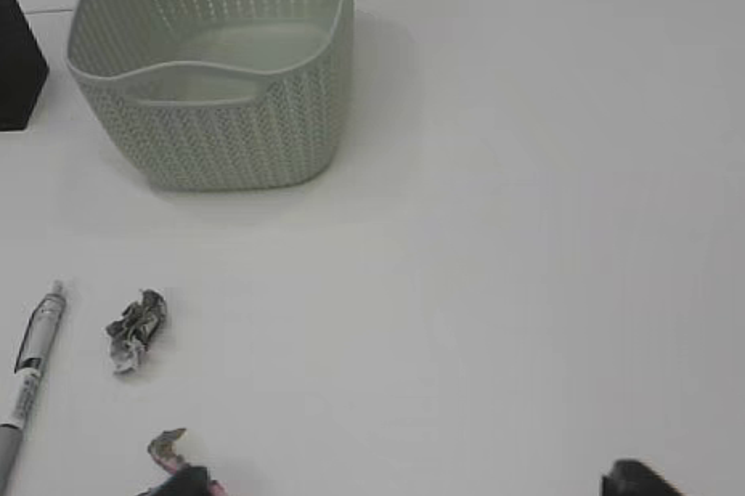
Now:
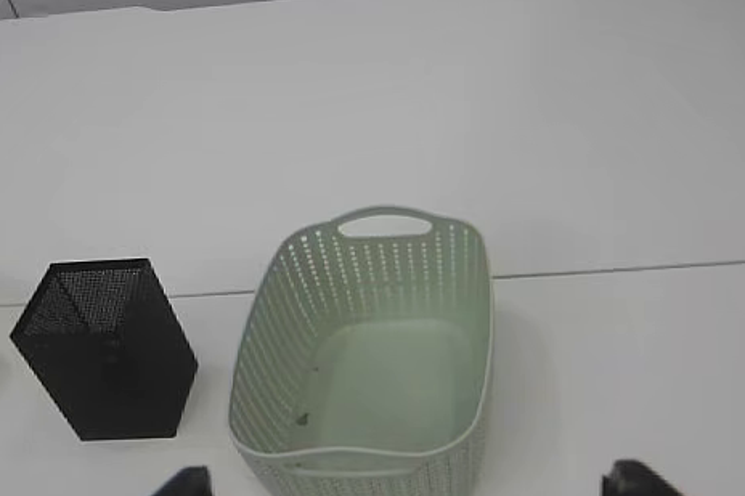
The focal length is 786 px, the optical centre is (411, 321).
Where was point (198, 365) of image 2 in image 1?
[48, 69]
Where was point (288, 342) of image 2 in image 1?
[140, 28]
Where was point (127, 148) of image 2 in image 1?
out of view
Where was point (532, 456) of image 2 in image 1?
[391, 133]
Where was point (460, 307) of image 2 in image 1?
[324, 7]
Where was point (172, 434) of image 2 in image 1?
[22, 127]
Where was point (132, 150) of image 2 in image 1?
out of view
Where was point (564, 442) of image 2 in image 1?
[423, 121]
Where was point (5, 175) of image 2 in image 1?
out of view
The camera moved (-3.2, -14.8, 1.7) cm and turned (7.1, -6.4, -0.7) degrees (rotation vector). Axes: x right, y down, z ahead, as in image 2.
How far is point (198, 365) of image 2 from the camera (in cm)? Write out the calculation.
In image 1: (48, 69)
Lens distortion: small
Corrected for the turn = (48, 69) rotated by (-7.1, 6.4, 0.7) degrees = (161, 178)
Shift in y = 178 - 365 = -187 px
Pixels from centre = 178 - 321 = -143 px
Depth = (focal length · move down - pixels from centre · move ahead) / shift = (786 · (-14.8) - (-143) · 1.7) / (-187) = (-11632.8 - (-243.1)) / (-187) = -11389.7 / (-187) = 60.9 cm
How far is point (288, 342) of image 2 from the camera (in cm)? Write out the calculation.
In image 1: (140, 28)
Lens distortion: small
Corrected for the turn = (140, 28) rotated by (-7.1, 6.4, 0.7) degrees = (246, 139)
Shift in y = 139 - 342 = -203 px
Pixels from centre = 139 - 321 = -182 px
Depth = (focal length · move down - pixels from centre · move ahead) / shift = (786 · (-14.8) - (-182) · 1.7) / (-203) = (-11632.8 - (-309.4)) / (-203) = -11323.4 / (-203) = 55.8 cm
